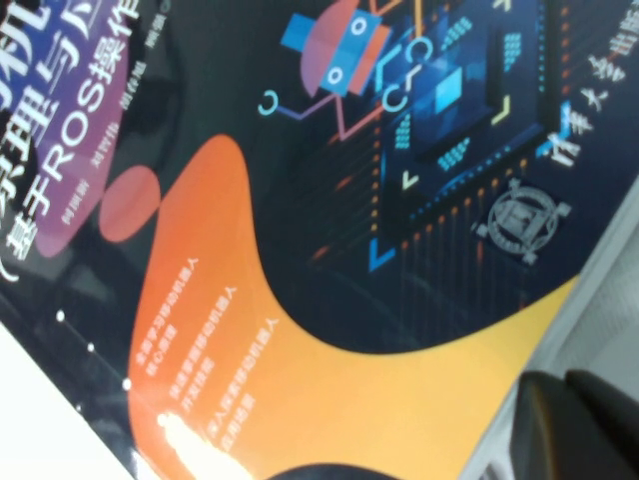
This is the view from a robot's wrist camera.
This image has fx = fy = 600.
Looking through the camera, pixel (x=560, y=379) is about 11.0 centimetres away.
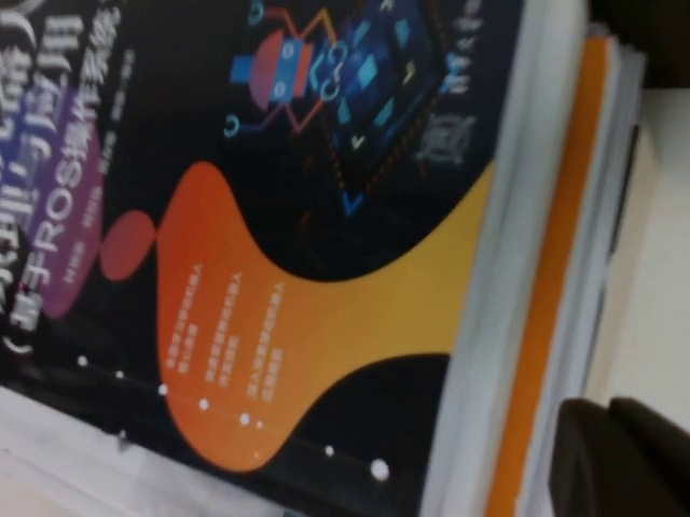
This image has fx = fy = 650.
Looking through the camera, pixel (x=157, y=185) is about 24.1 centimetres away.
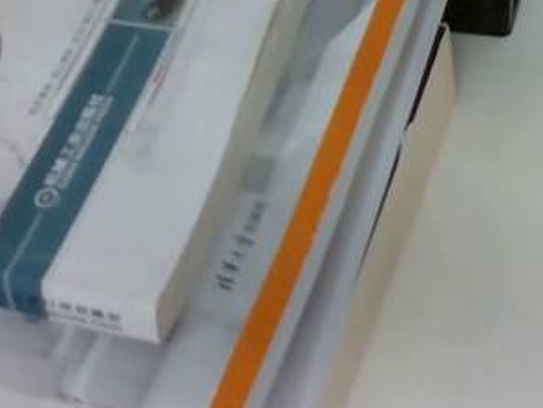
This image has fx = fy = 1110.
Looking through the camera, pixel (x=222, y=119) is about 30.9 centimetres away.
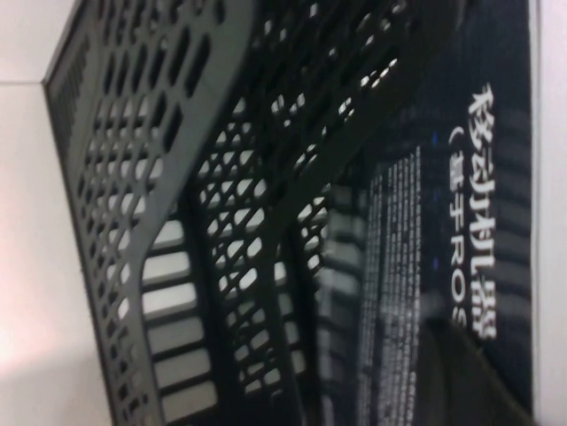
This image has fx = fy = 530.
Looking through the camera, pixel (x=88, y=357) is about 37.9 centimetres away.
